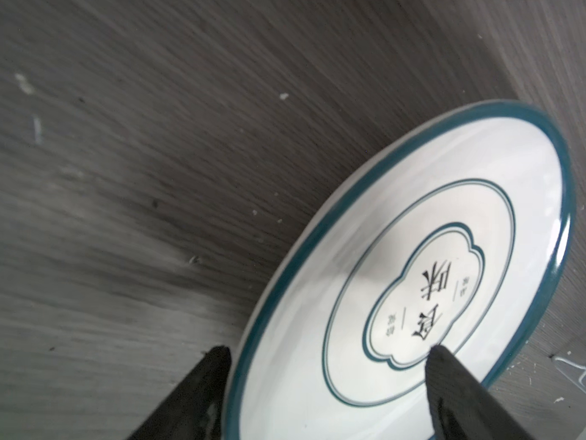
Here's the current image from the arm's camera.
Query: Tell me the distance from the viewpoint to pixel (378, 77). In centimeters, please.
Result: 10.5 centimeters
Query: Which is nearest the camera out of pixel (132, 2) and pixel (338, 81)?
Result: pixel (132, 2)
Query: What's the camera's distance to pixel (120, 87), in centimeters?
Result: 8.3 centimeters
Query: Who's farther from the camera here, pixel (188, 20) or pixel (350, 148)?
Result: pixel (350, 148)
